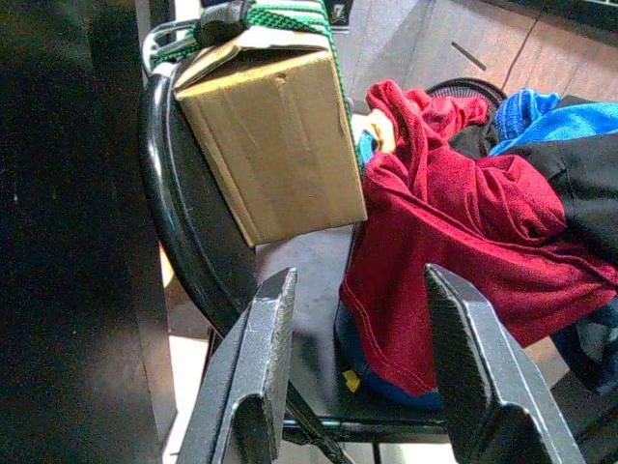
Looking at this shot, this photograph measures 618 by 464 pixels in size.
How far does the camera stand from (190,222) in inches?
10.35

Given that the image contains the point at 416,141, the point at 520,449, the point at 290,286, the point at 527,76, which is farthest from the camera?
the point at 527,76

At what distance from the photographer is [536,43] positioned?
1.05 meters

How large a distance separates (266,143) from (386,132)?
174mm

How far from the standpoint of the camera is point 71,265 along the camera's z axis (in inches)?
12.52

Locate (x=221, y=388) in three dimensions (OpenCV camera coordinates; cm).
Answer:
(-1.7, 2.8, 7.0)

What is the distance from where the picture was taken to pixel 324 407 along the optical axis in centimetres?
48.9

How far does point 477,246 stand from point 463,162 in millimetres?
109

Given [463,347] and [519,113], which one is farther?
[519,113]

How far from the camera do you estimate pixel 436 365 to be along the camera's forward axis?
0.10 meters

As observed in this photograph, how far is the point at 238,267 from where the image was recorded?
1.070 ft

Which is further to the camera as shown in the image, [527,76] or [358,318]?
[527,76]

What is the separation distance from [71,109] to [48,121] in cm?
2.8

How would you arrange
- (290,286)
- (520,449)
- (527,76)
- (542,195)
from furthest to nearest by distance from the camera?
1. (527,76)
2. (542,195)
3. (290,286)
4. (520,449)

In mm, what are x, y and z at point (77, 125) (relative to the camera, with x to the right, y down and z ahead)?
(-180, -79, 292)

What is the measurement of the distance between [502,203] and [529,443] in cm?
28.5

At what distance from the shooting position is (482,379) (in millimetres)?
70

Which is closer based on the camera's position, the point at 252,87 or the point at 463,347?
the point at 463,347

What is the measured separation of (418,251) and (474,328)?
0.843ft

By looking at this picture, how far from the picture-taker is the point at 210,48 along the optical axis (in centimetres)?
30.5

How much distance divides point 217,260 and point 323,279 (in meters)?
0.39

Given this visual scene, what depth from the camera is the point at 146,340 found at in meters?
0.56

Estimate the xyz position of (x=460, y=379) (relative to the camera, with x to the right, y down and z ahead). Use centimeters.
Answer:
(2.9, 3.0, 8.0)
